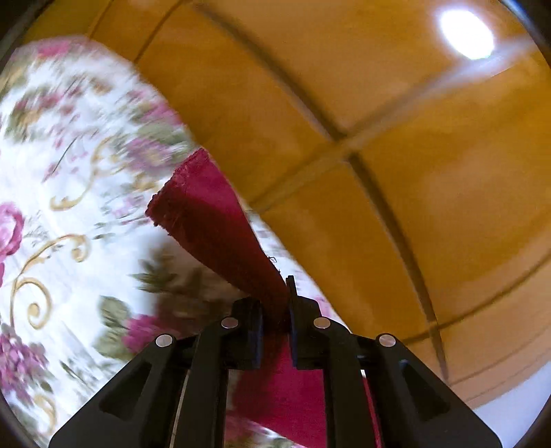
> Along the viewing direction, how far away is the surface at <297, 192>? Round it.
Maybe 31 cm.
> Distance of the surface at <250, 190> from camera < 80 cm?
Yes.
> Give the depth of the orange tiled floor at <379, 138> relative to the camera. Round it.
About 24 cm from the camera.
